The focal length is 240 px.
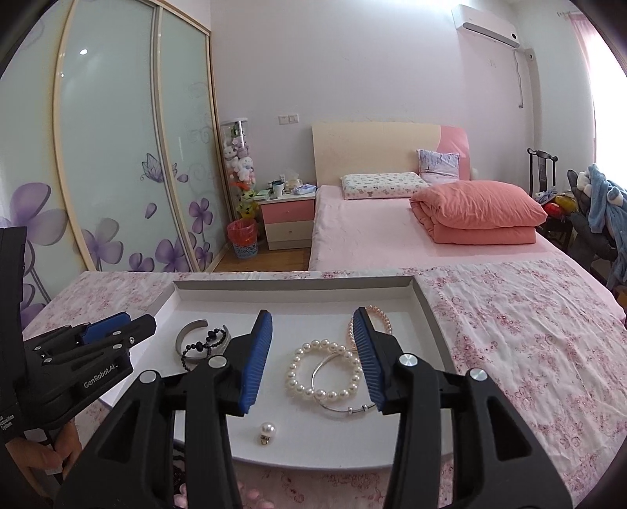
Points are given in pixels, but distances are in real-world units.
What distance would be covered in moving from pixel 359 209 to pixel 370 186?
28.2 centimetres

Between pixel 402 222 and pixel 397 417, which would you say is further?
pixel 402 222

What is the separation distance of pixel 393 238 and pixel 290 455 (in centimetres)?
109.2

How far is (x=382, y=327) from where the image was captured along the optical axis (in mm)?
242

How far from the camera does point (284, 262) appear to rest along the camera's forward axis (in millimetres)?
1891

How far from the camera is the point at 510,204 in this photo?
2.828 feet

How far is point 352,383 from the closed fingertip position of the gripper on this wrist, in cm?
10.0

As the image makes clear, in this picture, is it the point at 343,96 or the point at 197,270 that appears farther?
the point at 343,96

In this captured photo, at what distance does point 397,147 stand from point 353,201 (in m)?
0.751

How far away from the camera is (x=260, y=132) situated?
1.951 metres

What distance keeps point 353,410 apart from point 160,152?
1646 millimetres

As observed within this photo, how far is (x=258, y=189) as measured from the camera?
216.5 cm

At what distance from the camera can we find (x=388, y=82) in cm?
166.3

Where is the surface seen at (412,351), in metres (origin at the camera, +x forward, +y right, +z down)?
(0.207, 0.096, 0.094)

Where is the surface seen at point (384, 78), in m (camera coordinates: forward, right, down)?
(1.648, 0.626, -1.553)

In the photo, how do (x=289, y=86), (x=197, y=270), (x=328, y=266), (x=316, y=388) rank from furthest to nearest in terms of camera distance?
(x=289, y=86) → (x=197, y=270) → (x=328, y=266) → (x=316, y=388)

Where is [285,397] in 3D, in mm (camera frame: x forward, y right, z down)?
(180, -24, 122)

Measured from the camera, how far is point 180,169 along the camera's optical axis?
142.4 centimetres

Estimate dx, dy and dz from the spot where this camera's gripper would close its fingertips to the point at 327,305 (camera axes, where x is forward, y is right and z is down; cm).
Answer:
(15.1, 1.5, 2.4)

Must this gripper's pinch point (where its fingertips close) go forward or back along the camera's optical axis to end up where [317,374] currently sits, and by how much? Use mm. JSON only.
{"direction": "forward", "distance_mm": 70}

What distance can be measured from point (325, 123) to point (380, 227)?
1.221m

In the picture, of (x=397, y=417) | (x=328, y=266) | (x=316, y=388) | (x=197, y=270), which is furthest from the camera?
(x=197, y=270)

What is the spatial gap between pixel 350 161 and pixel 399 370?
2.083 metres

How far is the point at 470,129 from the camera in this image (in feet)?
5.772

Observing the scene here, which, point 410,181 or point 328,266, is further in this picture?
point 410,181

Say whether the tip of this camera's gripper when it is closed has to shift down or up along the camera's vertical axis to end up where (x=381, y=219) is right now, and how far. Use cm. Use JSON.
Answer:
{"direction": "up", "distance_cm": 23.8}

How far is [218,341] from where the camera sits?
0.765 feet
